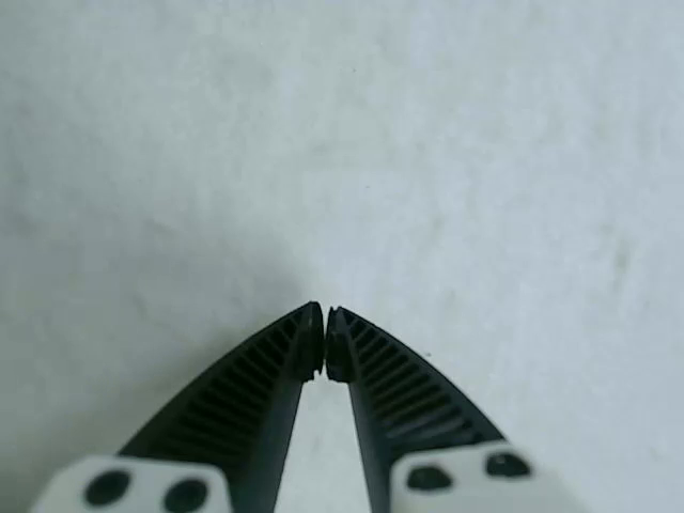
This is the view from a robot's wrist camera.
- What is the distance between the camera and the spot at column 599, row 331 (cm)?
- Somewhere near 18.2cm.
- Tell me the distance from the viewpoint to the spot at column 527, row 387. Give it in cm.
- 17.7cm.
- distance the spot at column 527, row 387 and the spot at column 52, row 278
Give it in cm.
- Roughly 15.9cm in a straight line.
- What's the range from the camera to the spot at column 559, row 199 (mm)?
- I'd say 174mm.
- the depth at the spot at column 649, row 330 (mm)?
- Approximately 188mm.
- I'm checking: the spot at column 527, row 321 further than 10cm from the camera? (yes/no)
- Yes
